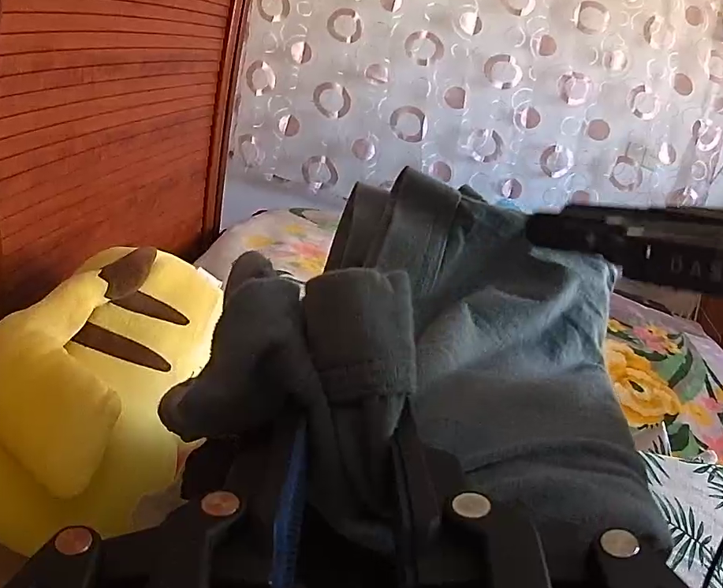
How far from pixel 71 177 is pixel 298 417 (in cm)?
67.1

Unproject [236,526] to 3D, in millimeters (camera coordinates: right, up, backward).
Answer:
(-20, -38, -72)

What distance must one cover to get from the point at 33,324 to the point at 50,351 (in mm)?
32

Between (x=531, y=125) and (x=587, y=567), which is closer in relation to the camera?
(x=587, y=567)

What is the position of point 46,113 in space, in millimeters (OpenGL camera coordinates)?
(-404, 234, -502)

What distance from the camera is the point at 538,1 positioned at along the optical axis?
5.105 ft

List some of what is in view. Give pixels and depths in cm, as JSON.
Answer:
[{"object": "yellow plush toy", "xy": [63, 396], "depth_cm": 32.1}, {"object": "circle-patterned curtain", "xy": [481, 65], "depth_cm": 170.9}, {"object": "wooden wardrobe doors", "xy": [87, 41], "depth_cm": 52.5}]

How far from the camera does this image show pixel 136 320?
44.4 centimetres

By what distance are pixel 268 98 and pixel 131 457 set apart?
72.05 inches

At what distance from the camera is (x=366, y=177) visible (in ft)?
6.482

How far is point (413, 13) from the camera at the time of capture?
5.441 ft

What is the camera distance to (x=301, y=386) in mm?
98

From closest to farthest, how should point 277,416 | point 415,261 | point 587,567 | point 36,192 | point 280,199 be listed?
point 587,567 → point 277,416 → point 415,261 → point 36,192 → point 280,199

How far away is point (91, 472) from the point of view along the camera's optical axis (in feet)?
0.993

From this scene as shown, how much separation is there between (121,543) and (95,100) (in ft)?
2.320

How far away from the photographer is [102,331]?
1.355 feet

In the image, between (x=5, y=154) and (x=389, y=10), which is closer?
(x=5, y=154)

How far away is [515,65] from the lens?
1.690 m
